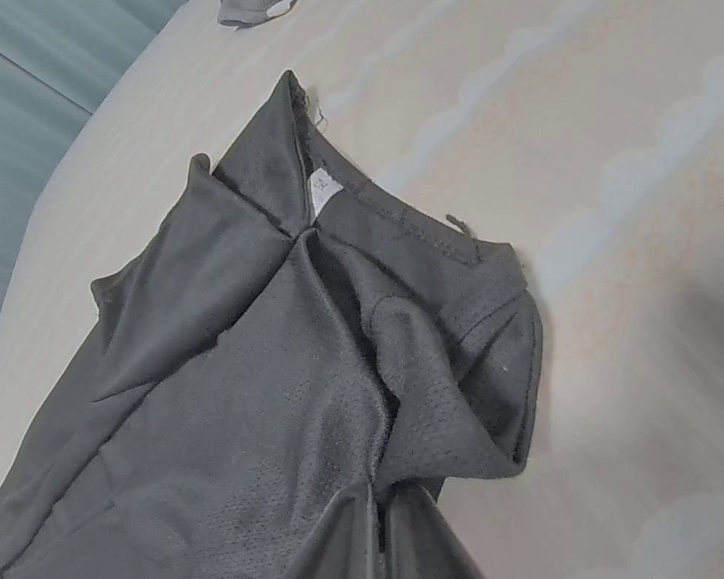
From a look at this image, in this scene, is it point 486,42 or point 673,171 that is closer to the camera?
point 673,171

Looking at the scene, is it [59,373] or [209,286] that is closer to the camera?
[209,286]

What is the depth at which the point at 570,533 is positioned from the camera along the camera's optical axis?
0.241 feet

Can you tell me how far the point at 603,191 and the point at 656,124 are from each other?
32 mm

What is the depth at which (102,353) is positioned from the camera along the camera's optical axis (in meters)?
0.224

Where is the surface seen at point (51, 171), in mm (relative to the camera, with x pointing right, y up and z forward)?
(-1358, 512, 1345)

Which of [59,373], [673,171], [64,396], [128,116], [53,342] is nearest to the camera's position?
[673,171]

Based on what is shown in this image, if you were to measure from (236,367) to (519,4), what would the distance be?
0.209 m

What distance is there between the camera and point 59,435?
237mm

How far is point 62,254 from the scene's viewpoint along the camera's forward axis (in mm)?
466

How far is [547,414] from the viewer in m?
0.088

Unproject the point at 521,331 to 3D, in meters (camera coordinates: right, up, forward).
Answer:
(0.042, -0.011, 0.096)

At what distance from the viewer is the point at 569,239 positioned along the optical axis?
10.2 cm

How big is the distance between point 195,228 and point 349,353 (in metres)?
0.128

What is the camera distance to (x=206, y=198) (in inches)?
7.49

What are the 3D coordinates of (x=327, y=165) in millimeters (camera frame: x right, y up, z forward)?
(-16, 56, 167)

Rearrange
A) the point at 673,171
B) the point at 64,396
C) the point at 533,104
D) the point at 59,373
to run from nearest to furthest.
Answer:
the point at 673,171, the point at 533,104, the point at 64,396, the point at 59,373

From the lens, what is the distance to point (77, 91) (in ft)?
3.842

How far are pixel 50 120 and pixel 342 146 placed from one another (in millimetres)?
1723

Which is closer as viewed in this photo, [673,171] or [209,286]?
[673,171]

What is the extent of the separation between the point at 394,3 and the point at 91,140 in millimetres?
859

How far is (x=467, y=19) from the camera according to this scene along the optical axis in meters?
0.164
